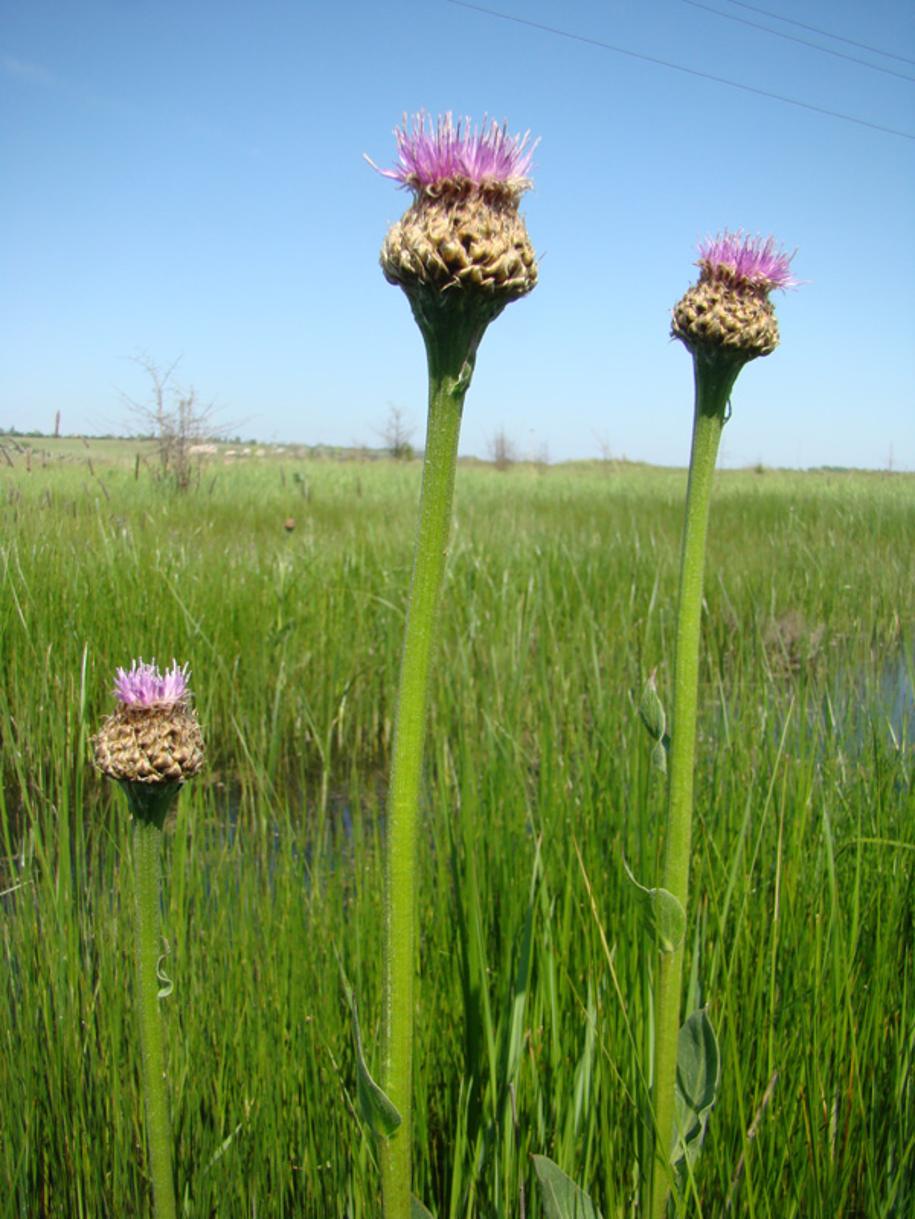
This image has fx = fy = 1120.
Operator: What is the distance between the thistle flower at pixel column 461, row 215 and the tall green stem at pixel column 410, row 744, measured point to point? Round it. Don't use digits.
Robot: Thirteen centimetres
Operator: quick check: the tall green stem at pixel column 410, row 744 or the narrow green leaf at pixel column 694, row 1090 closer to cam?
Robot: The tall green stem
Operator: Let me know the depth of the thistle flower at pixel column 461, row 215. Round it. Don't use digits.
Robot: Twenty-nine centimetres
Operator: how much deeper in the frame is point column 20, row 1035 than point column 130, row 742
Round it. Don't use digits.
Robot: Twelve centimetres
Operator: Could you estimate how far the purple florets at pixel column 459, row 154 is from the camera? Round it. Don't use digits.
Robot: Twenty-nine centimetres
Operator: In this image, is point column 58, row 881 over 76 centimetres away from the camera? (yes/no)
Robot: No
